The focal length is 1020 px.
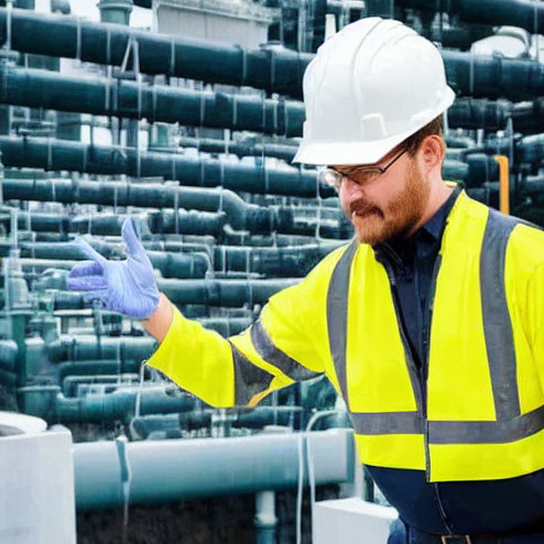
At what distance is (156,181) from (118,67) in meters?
3.02

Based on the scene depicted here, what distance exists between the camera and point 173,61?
5.83 meters

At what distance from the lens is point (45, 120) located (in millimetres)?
10417

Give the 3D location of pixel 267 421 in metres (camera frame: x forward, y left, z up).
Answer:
(6.72, 0.03, -0.99)

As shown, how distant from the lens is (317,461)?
4.78m

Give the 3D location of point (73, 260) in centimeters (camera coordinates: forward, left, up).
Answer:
(949, 185, 11)

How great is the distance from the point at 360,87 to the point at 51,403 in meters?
4.88

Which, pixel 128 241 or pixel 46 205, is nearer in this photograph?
pixel 128 241

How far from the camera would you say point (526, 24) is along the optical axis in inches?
276

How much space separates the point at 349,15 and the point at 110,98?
3674 millimetres

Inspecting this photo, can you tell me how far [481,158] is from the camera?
719cm

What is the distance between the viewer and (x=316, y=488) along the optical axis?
16.5 ft

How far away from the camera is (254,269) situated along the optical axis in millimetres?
8693

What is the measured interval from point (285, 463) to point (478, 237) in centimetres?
349

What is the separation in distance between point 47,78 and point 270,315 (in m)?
4.37

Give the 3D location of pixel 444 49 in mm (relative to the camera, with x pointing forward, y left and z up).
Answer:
(7050, -1192, 1542)

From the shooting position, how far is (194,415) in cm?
626

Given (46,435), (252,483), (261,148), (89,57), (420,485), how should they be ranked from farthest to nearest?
(261,148)
(89,57)
(252,483)
(46,435)
(420,485)

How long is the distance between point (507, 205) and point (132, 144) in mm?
4774

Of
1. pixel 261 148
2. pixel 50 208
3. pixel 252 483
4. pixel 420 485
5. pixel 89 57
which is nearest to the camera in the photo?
pixel 420 485

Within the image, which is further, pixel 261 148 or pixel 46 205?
pixel 46 205

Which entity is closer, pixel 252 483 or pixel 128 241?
pixel 128 241

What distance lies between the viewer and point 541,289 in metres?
1.38
